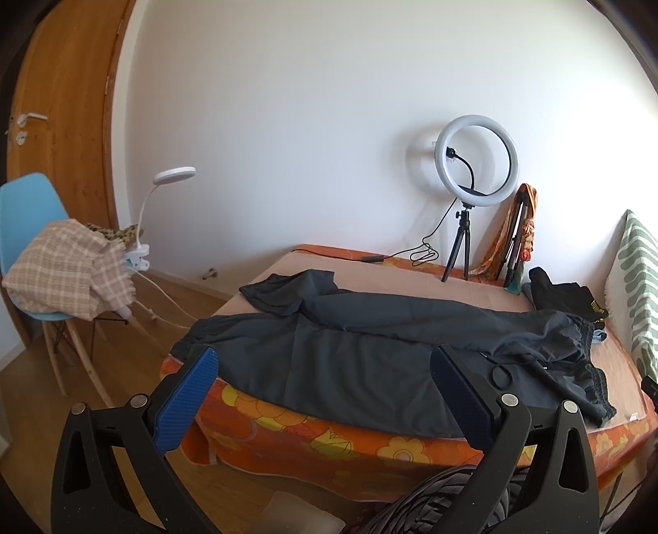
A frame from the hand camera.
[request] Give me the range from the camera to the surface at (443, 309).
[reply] Approx. 500 millimeters
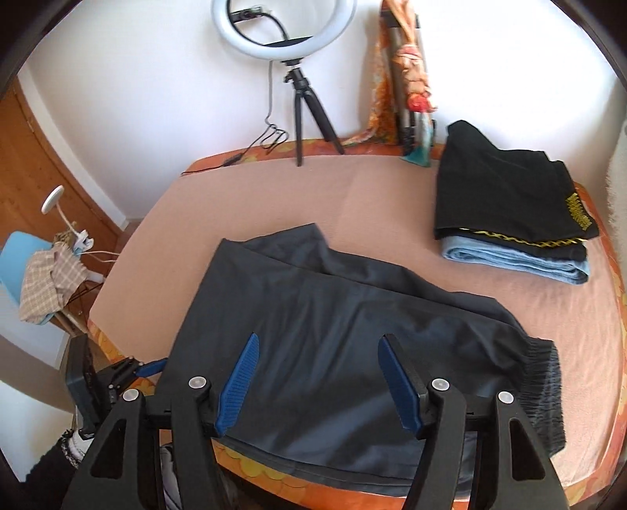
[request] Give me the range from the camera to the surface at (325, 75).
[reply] Approx. 381 millimeters
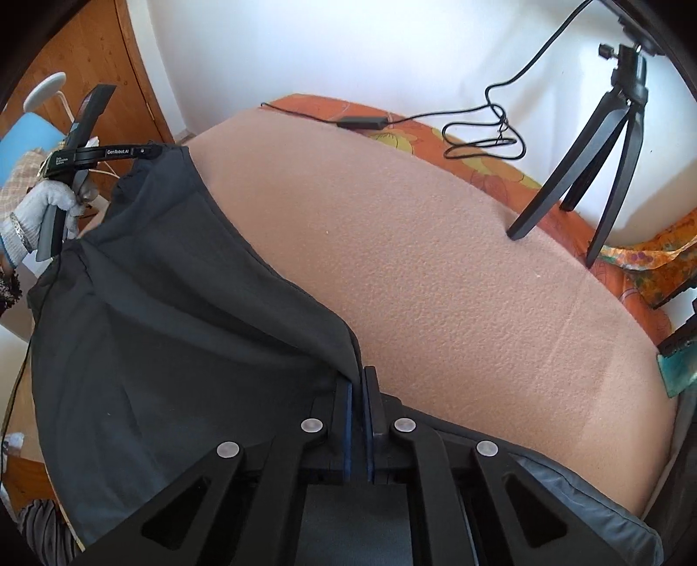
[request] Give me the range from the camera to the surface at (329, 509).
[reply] Approx. 102 millimeters
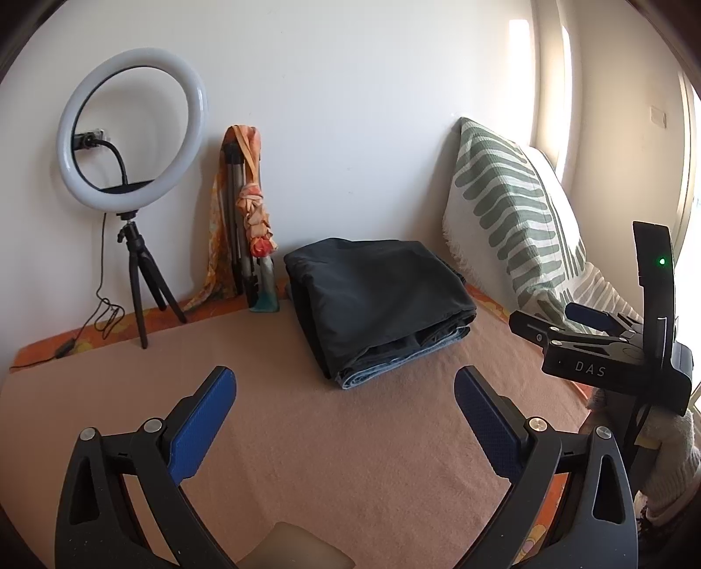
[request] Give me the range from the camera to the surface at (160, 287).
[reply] Approx. 385 millimeters
